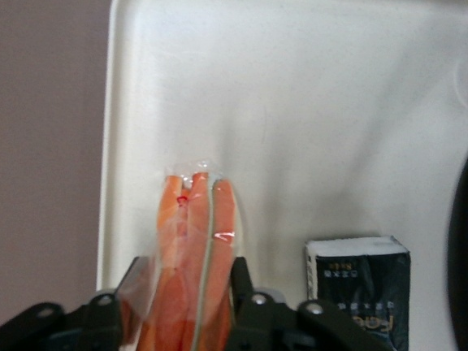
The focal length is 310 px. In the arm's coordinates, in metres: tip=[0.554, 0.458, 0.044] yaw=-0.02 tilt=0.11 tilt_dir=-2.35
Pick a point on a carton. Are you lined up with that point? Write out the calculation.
Carton: at (358, 288)
Where the gripper would land: (191, 270)
Offset right in the picture ≈ 0.090 m
Offset up in the picture ≈ -0.023 m
Picture right, in the arm's axes = (cos(yaw), sin(yaw)) = (cos(-0.02), sin(-0.02)) = (1.000, -0.020)
Picture up, in the arm's axes = (-sin(yaw), cos(yaw)) = (0.020, 1.000)
Move = offset right * picture right + offset up * picture up = 0.090 * (1.000, -0.020) + (-0.023) * (0.020, 1.000) = (0.090, -0.025) m
Goal = tip + move = (0.554, 0.458) + (0.090, -0.025) = (0.644, 0.433) m
Distance to move = sqrt(0.090^2 + (-0.025)^2) = 0.093 m
Lined up (within 0.02 m)? 0.093 >= 0.02, so no
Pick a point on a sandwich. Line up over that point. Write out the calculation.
Sandwich: at (196, 227)
Where the gripper would land: (191, 270)
Offset right in the picture ≈ 0.002 m
Offset up in the picture ≈ 0.018 m
Picture right, in the arm's axes = (cos(yaw), sin(yaw)) = (cos(-0.02), sin(-0.02)) = (1.000, -0.020)
Picture up, in the arm's axes = (-sin(yaw), cos(yaw)) = (0.020, 1.000)
Move = offset right * picture right + offset up * picture up = 0.002 * (1.000, -0.020) + 0.018 * (0.020, 1.000) = (0.002, 0.018) m
Goal = tip + move = (0.554, 0.458) + (0.002, 0.018) = (0.556, 0.476) m
Distance to move = sqrt(0.002^2 + 0.018^2) = 0.018 m
Lined up before the move (within 0.02 m)? 0.018 < 0.02, so yes
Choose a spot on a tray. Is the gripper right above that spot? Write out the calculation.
Tray: at (289, 90)
Where the gripper would land: (191, 270)
Offset right in the picture ≈ 0.053 m
Offset up in the picture ≈ 0.086 m
Picture right, in the arm's axes = (cos(yaw), sin(yaw)) = (cos(-0.02), sin(-0.02)) = (1.000, -0.020)
Picture up, in the arm's axes = (-sin(yaw), cos(yaw)) = (0.020, 1.000)
Move = offset right * picture right + offset up * picture up = 0.053 * (1.000, -0.020) + 0.086 * (0.020, 1.000) = (0.055, 0.085) m
Goal = tip + move = (0.554, 0.458) + (0.055, 0.085) = (0.609, 0.543) m
Distance to move = sqrt(0.055^2 + 0.085^2) = 0.101 m
Lined up (within 0.02 m)? 0.101 >= 0.02, so no
